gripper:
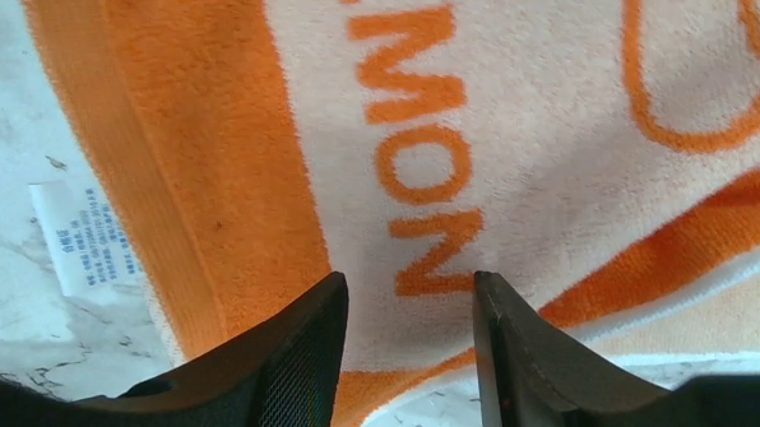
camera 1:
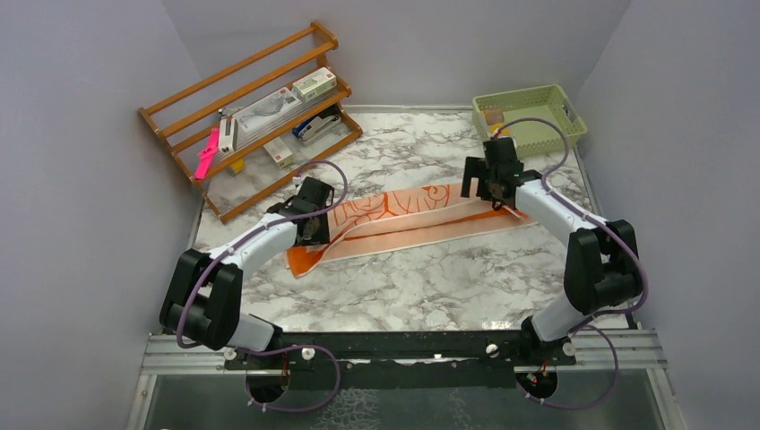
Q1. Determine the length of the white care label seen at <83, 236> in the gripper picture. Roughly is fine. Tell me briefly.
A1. Roughly 33 mm at its longest.

